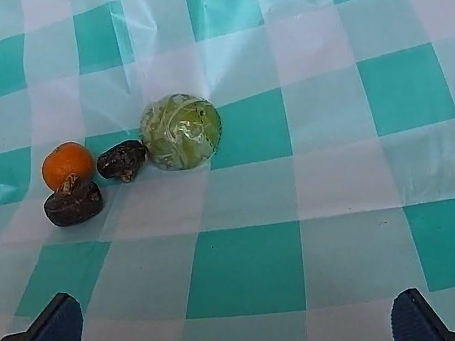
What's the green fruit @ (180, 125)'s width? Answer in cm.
Approximately 5.7 cm.

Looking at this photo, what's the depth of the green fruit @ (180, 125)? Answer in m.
0.251 m from the camera.

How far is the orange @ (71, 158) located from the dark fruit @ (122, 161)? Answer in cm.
Just about 4.4 cm.

